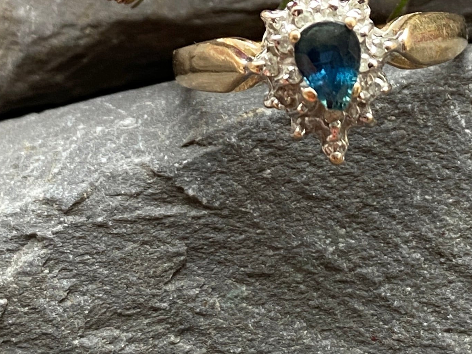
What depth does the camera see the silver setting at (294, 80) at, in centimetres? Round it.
8 cm.
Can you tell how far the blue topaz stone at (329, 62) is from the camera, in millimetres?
76 mm.
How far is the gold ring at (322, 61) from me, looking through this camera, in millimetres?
76 mm.
